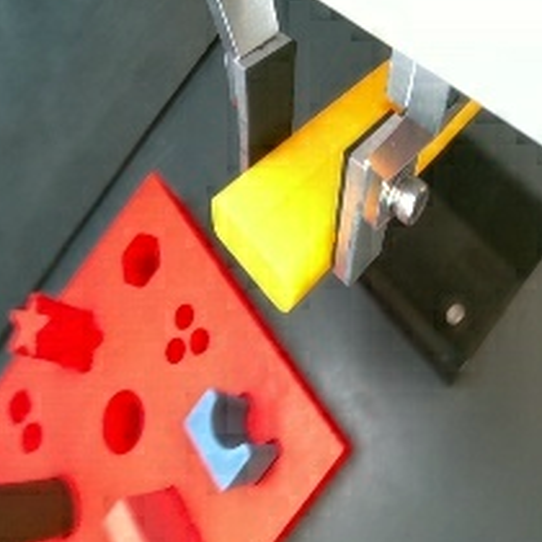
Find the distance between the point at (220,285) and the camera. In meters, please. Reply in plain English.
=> About 0.301 metres.
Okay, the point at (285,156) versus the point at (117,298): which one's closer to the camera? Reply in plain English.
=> Looks like the point at (285,156).
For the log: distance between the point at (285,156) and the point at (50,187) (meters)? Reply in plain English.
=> That's roughly 0.333 metres.
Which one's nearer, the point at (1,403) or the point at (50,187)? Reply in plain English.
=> I'd say the point at (1,403).
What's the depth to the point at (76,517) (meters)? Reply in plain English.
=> About 0.297 metres.
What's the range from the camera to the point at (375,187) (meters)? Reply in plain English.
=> Roughly 0.114 metres from the viewpoint.
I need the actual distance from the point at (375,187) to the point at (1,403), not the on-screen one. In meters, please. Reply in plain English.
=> Roughly 0.363 metres in a straight line.
